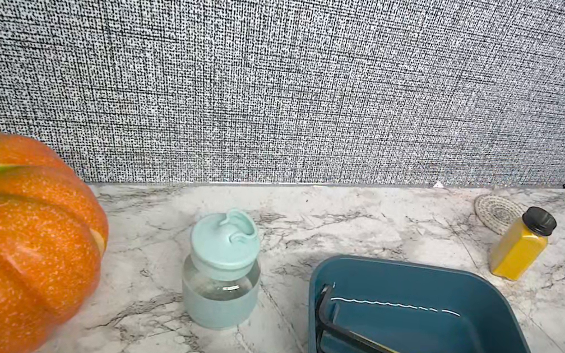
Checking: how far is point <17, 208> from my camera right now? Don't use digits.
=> thirty-one centimetres
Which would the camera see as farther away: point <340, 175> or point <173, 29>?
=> point <340, 175>
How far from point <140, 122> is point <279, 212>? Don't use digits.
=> twenty-two centimetres
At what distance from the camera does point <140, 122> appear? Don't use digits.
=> fifty-four centimetres
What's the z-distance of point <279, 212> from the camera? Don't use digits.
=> fifty-five centimetres
